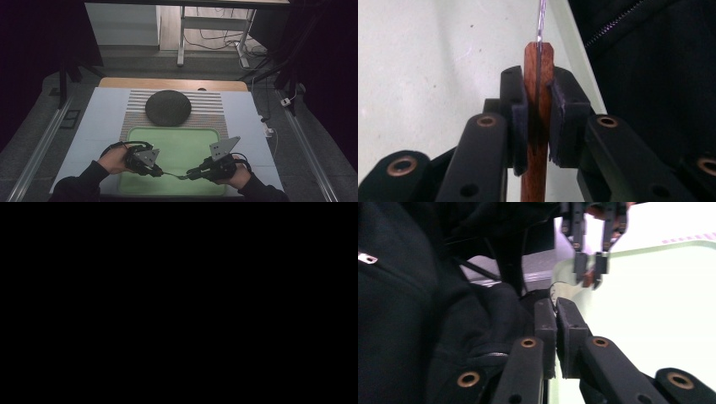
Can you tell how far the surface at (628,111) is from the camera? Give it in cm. 18.9cm
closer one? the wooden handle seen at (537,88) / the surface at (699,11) the wooden handle seen at (537,88)
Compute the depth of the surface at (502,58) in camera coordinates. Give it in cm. 17.7cm
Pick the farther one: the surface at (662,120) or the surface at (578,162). the surface at (662,120)
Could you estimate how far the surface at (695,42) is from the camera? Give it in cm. 16.4cm
